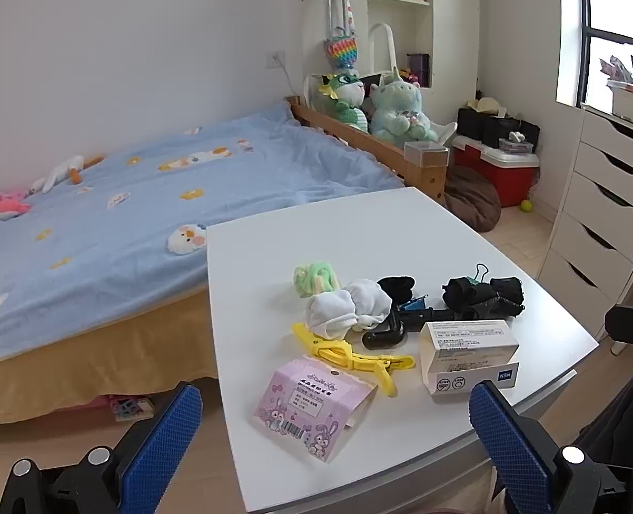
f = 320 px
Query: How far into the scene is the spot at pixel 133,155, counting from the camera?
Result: 1259 mm
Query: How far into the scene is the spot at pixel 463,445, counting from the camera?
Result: 208 mm
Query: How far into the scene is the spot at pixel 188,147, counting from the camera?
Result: 1224 mm
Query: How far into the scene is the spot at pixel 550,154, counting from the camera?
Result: 1311 mm
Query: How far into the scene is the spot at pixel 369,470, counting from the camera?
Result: 171 mm
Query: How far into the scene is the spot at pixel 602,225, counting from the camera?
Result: 685 mm
